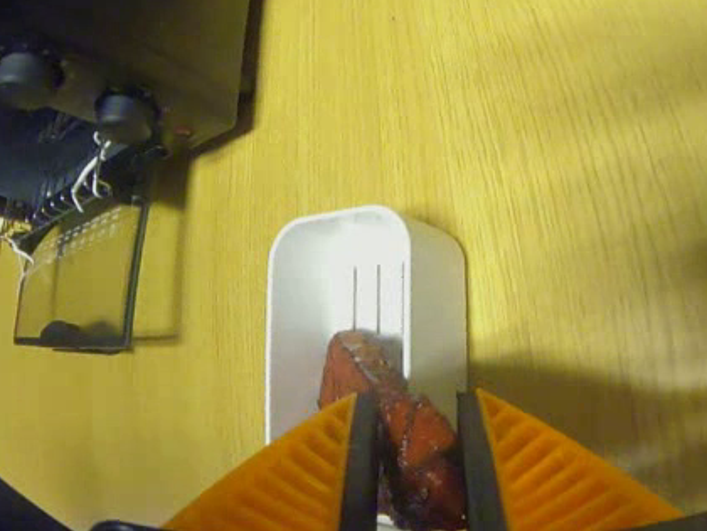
**Quick check: how far is the black toaster oven at <103, 5> from the spot at pixel <544, 196>? (Unit: millimeters) Reply in plain English.**
The distance of the black toaster oven at <103, 5> from the spot at pixel <544, 196> is about 249 millimetres.

**How far back from the lens is the wooden table at <692, 107>? (Unit: millimeters) Reply in plain English.**
In camera coordinates, the wooden table at <692, 107> has a depth of 172 millimetres.

**Tell me how far into the scene the black toaster oven at <103, 5> sits, measured from the camera. (Unit: millimeters) Reply in plain English.**
The range from the camera to the black toaster oven at <103, 5> is 242 millimetres.

